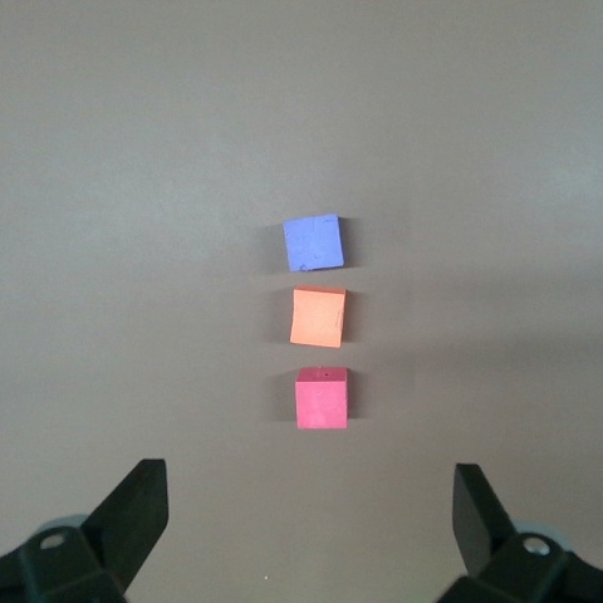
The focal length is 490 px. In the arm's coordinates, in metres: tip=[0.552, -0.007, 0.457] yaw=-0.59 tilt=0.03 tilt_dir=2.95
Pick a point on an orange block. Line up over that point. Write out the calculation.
Orange block: at (317, 304)
Spot straight below the gripper: (343, 324)
Gap right in the image ≈ -0.031 m
Gap up in the image ≈ 0.024 m
Image right, in the arm's axes = (cos(yaw), sin(yaw)) = (cos(-0.59), sin(-0.59)) = (0.831, -0.556)
Image up, in the arm's axes = (-sin(yaw), cos(yaw)) = (0.556, 0.831)
Move = gap right × image right + gap up × image up = -0.031 × (0.831, -0.556) + 0.024 × (0.556, 0.831) = (-0.012, 0.037) m
New position = tip + move = (0.552, -0.007) + (-0.012, 0.037) = (0.540, 0.030) m
Length of the move = √((-0.012)² + 0.037²) = 0.039 m
Lined up before moving (within 0.02 m)? 0.039 ≥ 0.02, so no
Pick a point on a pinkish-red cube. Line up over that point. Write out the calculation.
Pinkish-red cube: at (322, 401)
Spot straight below the gripper: (343, 324)
Gap right in the image ≈ -0.028 m
Gap up in the image ≈ -0.091 m
Image right, in the arm's axes = (cos(yaw), sin(yaw)) = (cos(-0.59), sin(-0.59)) = (0.831, -0.556)
Image up, in the arm's axes = (-sin(yaw), cos(yaw)) = (0.556, 0.831)
Move = gap right × image right + gap up × image up = -0.028 × (0.831, -0.556) + (-0.091) × (0.556, 0.831) = (-0.074, -0.060) m
New position = tip + move = (0.552, -0.007) + (-0.074, -0.060) = (0.478, -0.067) m
Length of the move = √((-0.074)² + (-0.060)²) = 0.095 m
Lined up before moving (within 0.02 m)? 0.095 ≥ 0.02, so no
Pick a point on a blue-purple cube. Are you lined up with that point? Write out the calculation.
Blue-purple cube: at (310, 238)
Spot straight below the gripper: (343, 324)
Gap right in the image ≈ -0.035 m
Gap up in the image ≈ 0.101 m
Image right, in the arm's axes = (cos(yaw), sin(yaw)) = (cos(-0.59), sin(-0.59)) = (0.831, -0.556)
Image up, in the arm's axes = (-sin(yaw), cos(yaw)) = (0.556, 0.831)
Move = gap right × image right + gap up × image up = -0.035 × (0.831, -0.556) + 0.101 × (0.556, 0.831) = (0.027, 0.103) m
New position = tip + move = (0.552, -0.007) + (0.027, 0.103) = (0.579, 0.096) m
Length of the move = √(0.027² + 0.103²) = 0.106 m
Lined up (within 0.02 m)? 0.106 ≥ 0.02, so no
